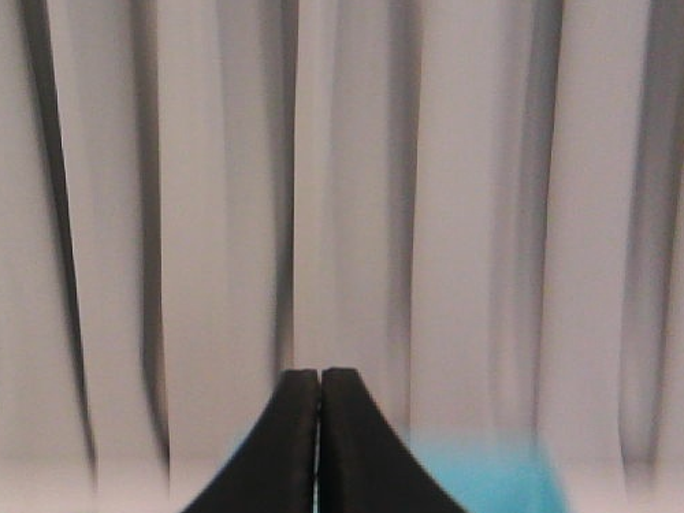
**Question:** Range to the spot at pixel [211, 413]?
Options: 25.3 centimeters | 69.4 centimeters | 15.3 centimeters | 41.9 centimeters
**Answer:** 69.4 centimeters

**Question:** Which is nearest the camera out of the spot at pixel [209, 7] and the spot at pixel [183, 446]?
Options: the spot at pixel [183, 446] | the spot at pixel [209, 7]
**Answer:** the spot at pixel [209, 7]

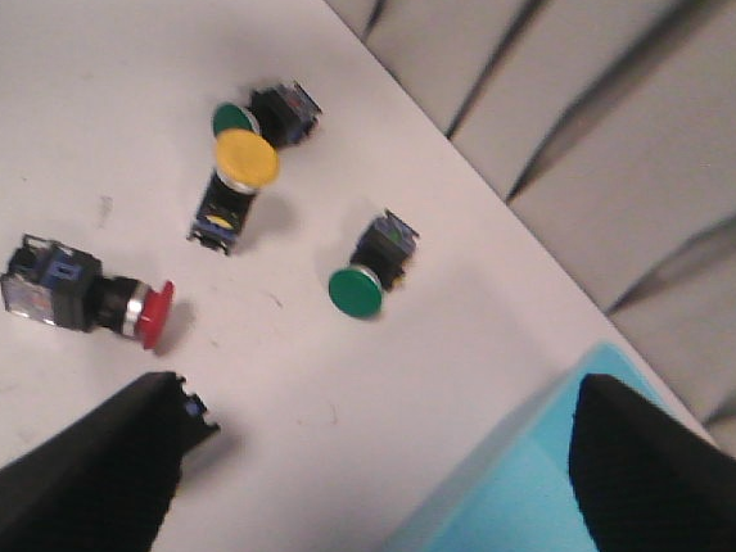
**Question:** Range to the spot at pixel [190, 489]?
Options: 34.0 centimeters | 69.7 centimeters
**Answer:** 34.0 centimeters

**Question:** Which is nearest the camera out of the spot at pixel [12, 185] and the spot at pixel [258, 76]?
Options: the spot at pixel [12, 185] | the spot at pixel [258, 76]
**Answer:** the spot at pixel [12, 185]

